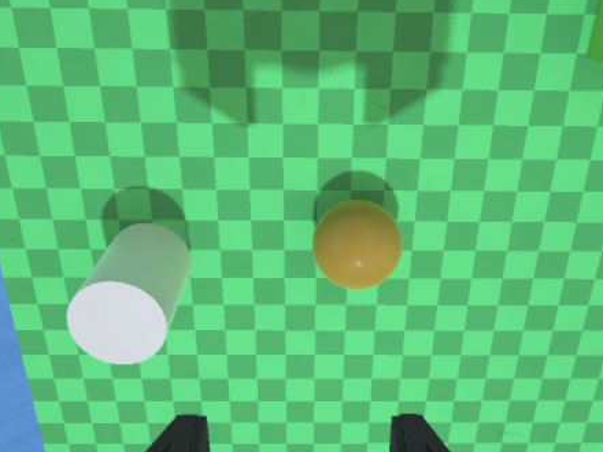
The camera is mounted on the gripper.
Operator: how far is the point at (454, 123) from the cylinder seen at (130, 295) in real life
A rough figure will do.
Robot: Close to 13 cm.
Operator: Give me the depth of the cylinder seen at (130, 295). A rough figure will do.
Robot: 20 cm.
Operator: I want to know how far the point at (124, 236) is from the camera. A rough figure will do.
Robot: Estimated at 23 cm.
